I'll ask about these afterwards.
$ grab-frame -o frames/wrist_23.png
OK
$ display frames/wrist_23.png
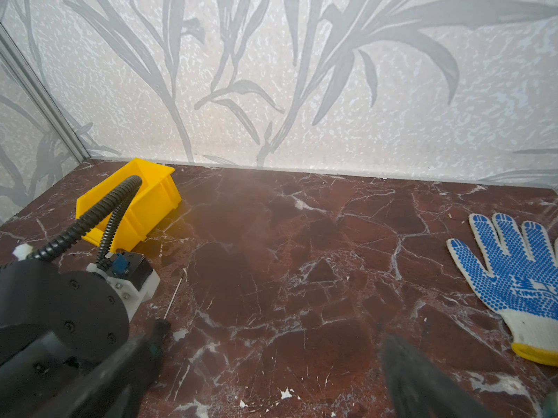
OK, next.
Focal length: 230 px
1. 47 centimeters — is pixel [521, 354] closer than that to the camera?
yes
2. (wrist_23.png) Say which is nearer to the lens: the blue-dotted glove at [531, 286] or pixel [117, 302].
pixel [117, 302]
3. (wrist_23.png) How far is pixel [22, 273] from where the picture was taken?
~11.6 centimeters
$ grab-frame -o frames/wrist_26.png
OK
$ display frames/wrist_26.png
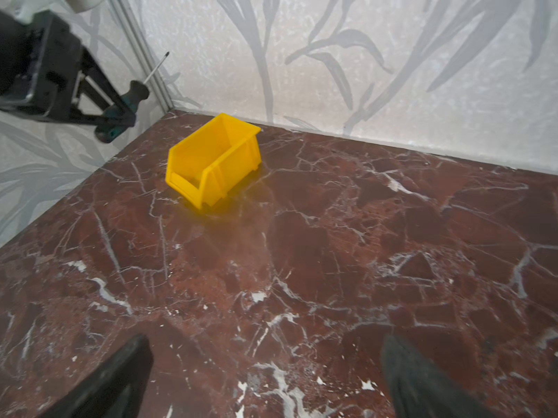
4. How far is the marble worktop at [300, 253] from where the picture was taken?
~36.5 centimeters
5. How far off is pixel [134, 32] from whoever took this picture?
~61.9 centimeters
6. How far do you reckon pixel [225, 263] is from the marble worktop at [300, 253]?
~11.9 centimeters
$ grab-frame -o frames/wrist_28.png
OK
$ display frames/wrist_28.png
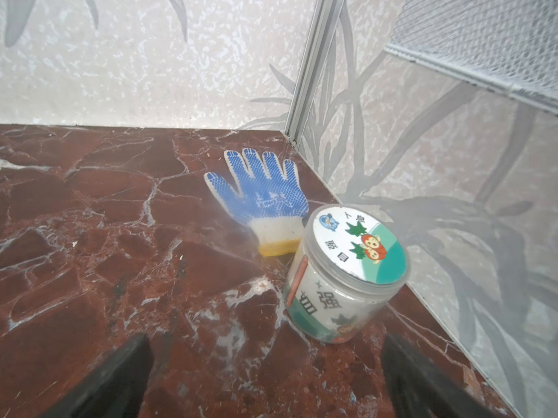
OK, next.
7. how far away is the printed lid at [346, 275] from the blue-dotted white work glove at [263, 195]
~19.7 centimeters
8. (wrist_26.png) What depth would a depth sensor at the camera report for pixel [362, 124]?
~52.8 centimeters
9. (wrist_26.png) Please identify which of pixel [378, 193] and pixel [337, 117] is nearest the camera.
pixel [378, 193]
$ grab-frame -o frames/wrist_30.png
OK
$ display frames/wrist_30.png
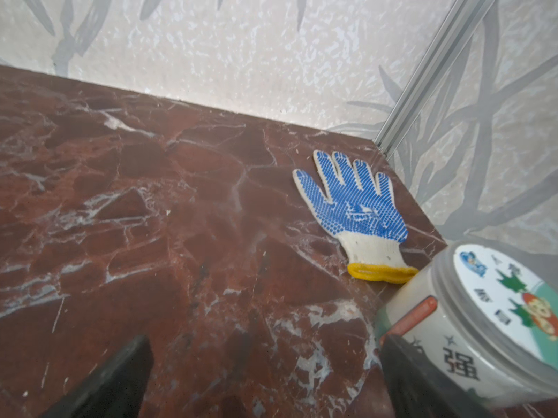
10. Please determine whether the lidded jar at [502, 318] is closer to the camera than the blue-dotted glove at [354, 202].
yes
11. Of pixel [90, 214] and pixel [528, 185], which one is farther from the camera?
pixel [528, 185]
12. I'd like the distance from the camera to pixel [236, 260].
~21.1 centimeters
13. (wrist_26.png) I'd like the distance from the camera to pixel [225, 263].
~37.0 centimeters
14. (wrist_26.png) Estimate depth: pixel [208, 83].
~64.4 centimeters
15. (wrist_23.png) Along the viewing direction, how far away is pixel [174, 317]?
~33.1 centimeters
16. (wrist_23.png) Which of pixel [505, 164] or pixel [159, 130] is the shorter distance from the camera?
pixel [505, 164]
